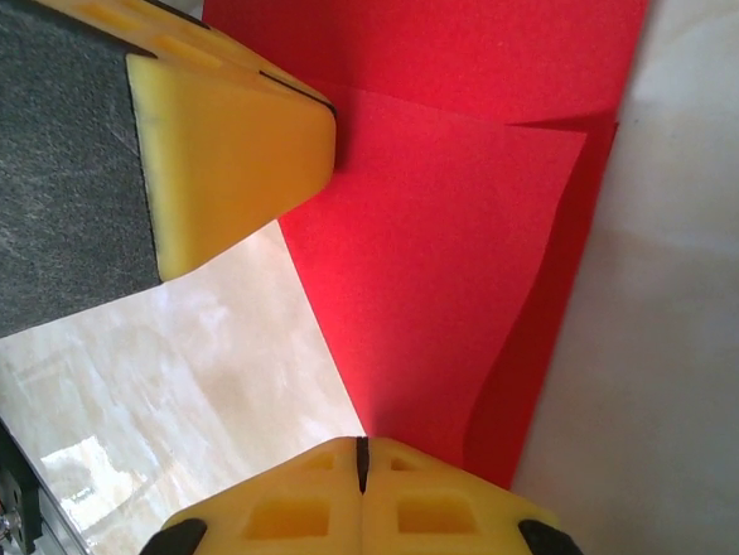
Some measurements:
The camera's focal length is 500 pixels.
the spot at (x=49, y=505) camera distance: 30 centimetres
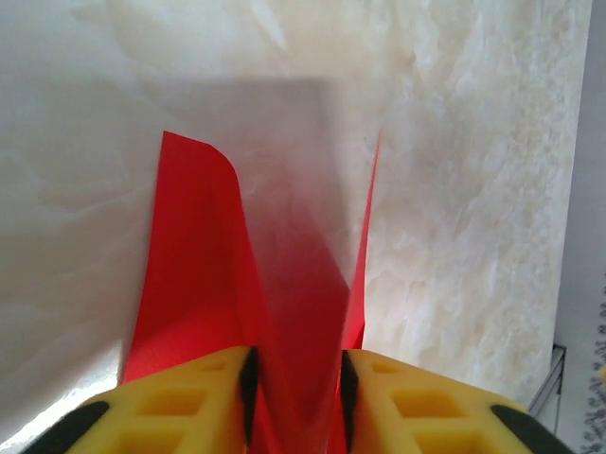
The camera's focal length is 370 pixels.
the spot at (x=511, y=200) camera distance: 31 centimetres
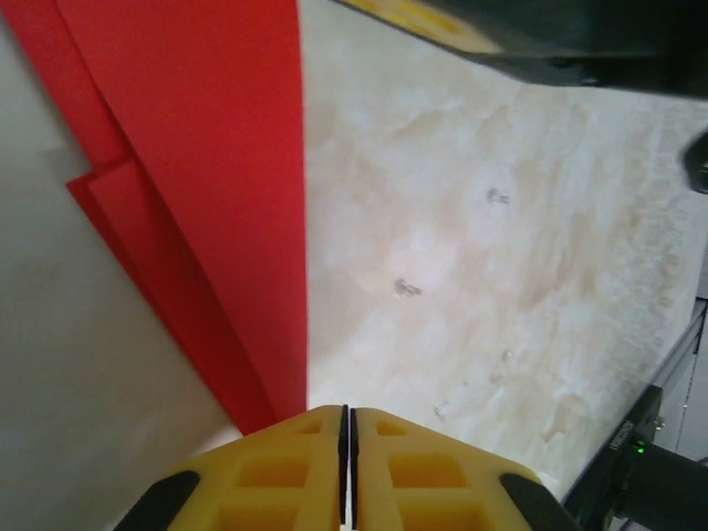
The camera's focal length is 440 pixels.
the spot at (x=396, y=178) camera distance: 12 centimetres
